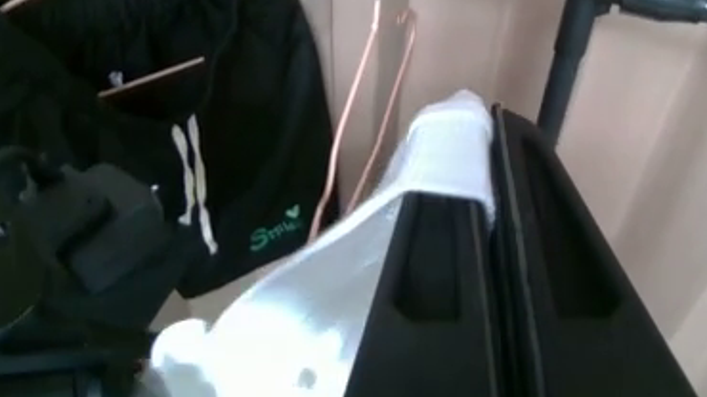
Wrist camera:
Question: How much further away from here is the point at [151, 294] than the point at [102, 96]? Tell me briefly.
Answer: 116 mm farther.

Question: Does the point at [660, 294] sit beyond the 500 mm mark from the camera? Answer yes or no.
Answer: Yes.

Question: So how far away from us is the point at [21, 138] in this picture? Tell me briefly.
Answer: Depth: 579 mm.

